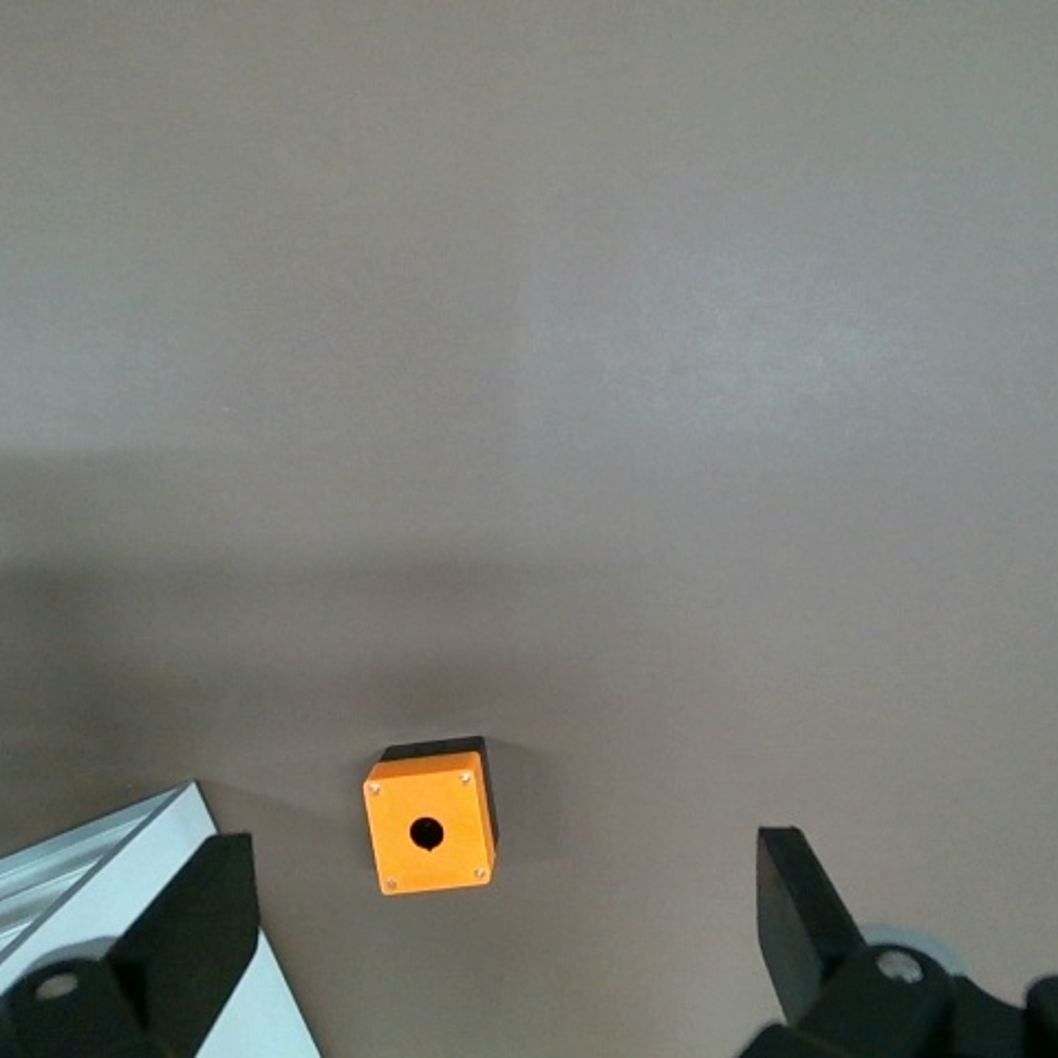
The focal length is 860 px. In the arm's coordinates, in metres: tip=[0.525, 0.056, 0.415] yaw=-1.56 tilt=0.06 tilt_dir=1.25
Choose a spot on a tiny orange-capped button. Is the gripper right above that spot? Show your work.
Tiny orange-capped button: pixel (428, 792)
Going straight down, the gripper lands at: (575, 558)
Error right in the image ~ -0.094 m
Error up in the image ~ -0.141 m
Image right, in the arm's axes = (cos(yaw), sin(yaw)) = (cos(-1.56), sin(-1.56)) = (0.011, -1.000)
Image up, in the arm's axes = (-sin(yaw), cos(yaw)) = (1.000, 0.011)
Move = error right * image right + error up * image up = -0.094 * (0.011, -1.000) + (-0.141) * (1.000, 0.011) = (-0.142, 0.092) m
New position = tip + move = (0.525, 0.056) + (-0.142, 0.092) = (0.383, 0.148) m
Length of the move = sqrt((-0.142)**2 + 0.092**2) = 0.169 m
Lined up (within 0.02 m)? 0.169 >= 0.02, so no
